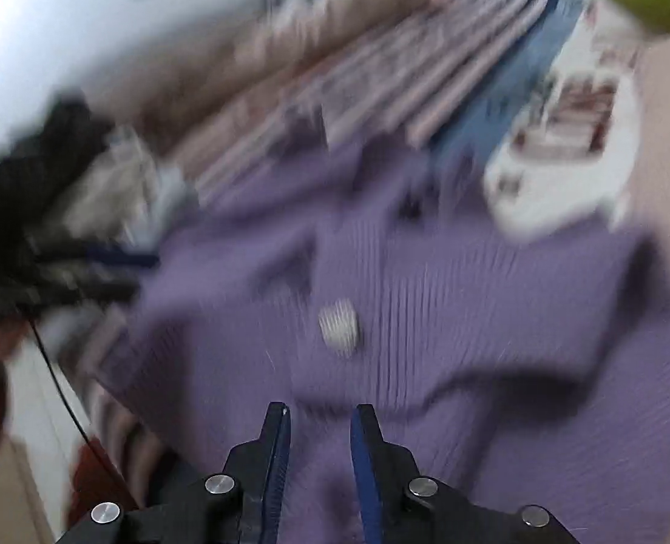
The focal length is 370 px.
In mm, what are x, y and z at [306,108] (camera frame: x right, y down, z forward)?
(-45, -285, 605)

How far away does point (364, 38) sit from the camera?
814 millimetres

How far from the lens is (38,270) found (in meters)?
0.19

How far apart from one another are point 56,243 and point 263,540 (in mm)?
291

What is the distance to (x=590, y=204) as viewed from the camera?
25.5 centimetres

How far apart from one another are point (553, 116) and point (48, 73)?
1947 mm

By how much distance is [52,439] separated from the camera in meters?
1.18

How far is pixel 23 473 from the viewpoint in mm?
1039

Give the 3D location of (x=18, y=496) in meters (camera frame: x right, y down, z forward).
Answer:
(-1.290, 0.859, 0.885)

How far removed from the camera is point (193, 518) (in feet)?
0.19

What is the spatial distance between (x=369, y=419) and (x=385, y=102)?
1.659 feet

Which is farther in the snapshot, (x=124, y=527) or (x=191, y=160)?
(x=191, y=160)

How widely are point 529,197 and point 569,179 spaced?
1.88 inches

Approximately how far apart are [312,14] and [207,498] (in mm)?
971

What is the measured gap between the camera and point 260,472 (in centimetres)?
7.8

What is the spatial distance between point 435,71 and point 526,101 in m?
0.20

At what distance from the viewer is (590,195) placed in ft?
0.85

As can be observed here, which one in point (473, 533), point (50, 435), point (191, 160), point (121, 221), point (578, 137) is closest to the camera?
point (473, 533)

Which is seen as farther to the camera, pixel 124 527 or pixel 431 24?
pixel 431 24

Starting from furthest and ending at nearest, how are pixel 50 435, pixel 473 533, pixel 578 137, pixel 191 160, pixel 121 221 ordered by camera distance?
pixel 50 435
pixel 191 160
pixel 121 221
pixel 578 137
pixel 473 533

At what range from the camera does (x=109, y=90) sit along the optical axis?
1.921 ft

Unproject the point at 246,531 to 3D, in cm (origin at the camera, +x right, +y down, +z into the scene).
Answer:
(-1.7, 5.1, 6.0)

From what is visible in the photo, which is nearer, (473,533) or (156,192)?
(473,533)
